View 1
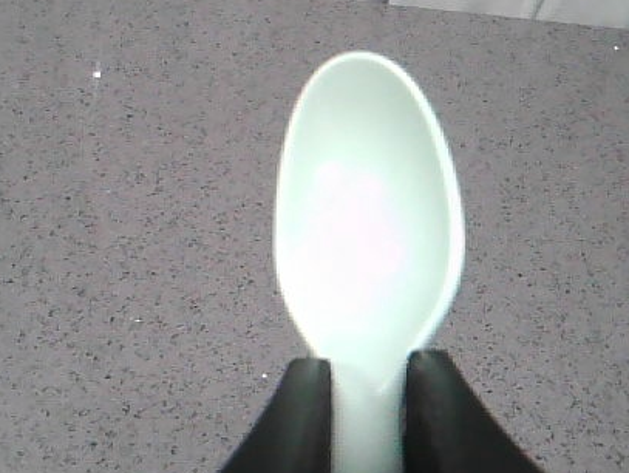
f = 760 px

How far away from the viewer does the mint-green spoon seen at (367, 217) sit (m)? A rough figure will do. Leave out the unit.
0.13

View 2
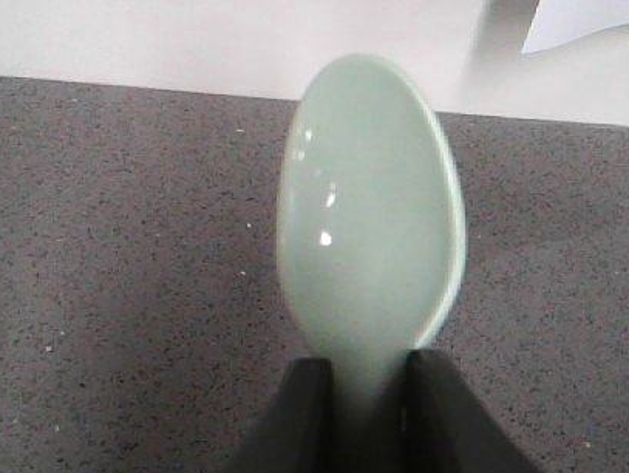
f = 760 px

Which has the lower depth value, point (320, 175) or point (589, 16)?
point (320, 175)

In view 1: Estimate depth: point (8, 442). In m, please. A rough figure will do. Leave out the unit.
0.37

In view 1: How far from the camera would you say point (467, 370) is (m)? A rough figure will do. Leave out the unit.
0.43

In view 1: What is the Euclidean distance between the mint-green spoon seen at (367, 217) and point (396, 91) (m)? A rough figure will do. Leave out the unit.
0.02

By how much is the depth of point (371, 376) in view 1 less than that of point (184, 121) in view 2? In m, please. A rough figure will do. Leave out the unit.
0.40

